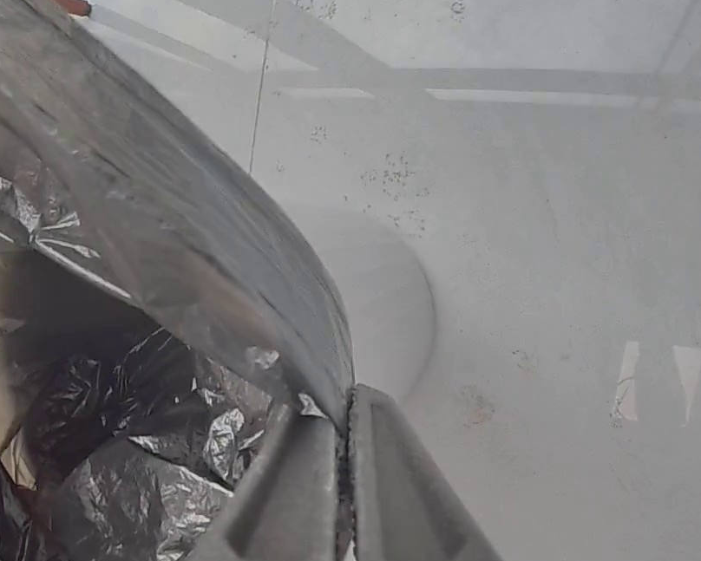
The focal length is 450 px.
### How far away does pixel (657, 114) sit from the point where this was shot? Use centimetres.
26.1cm.

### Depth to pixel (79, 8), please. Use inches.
Roughly 22.0in from the viewpoint.

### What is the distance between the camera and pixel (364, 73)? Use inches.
Looks like 14.2in.

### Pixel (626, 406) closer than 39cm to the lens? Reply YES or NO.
YES

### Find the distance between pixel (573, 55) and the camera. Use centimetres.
It's roughly 28.0cm from the lens.

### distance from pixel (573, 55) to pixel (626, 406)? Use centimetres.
Approximately 26.1cm.

